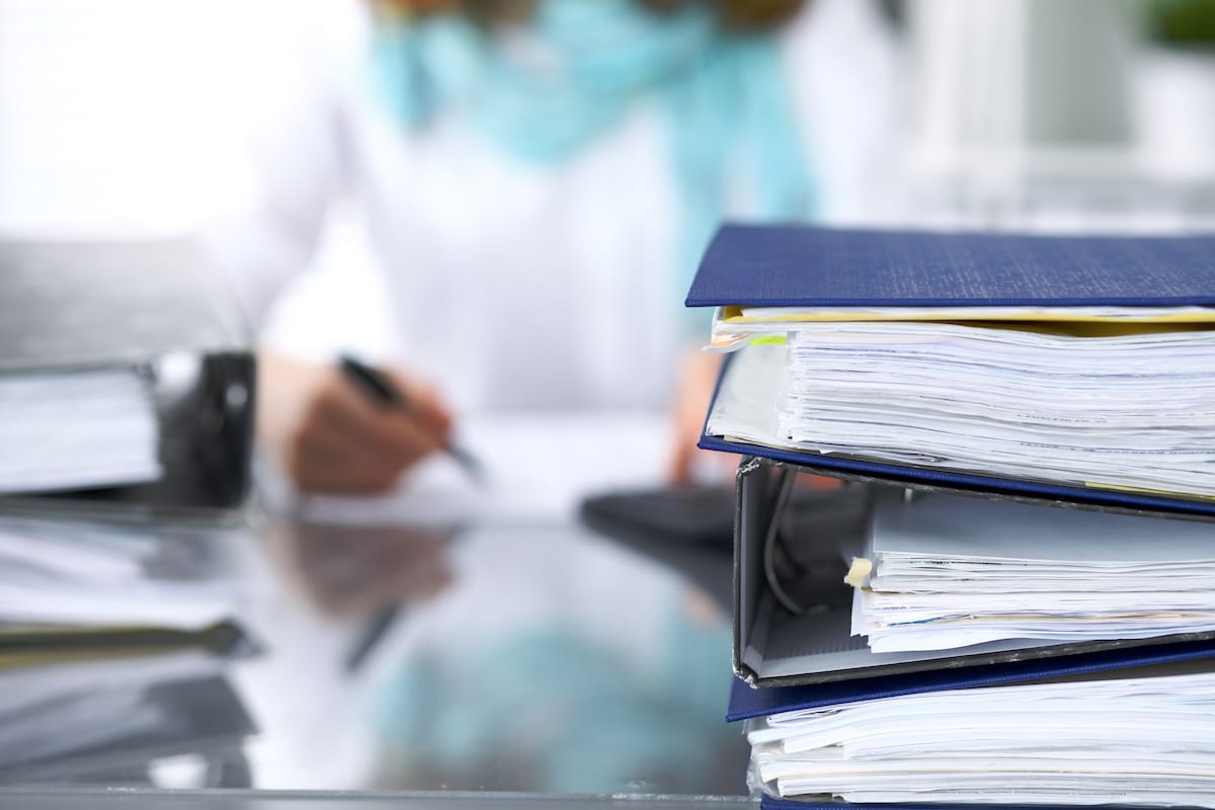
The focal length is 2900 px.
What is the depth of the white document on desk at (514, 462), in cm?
214.6
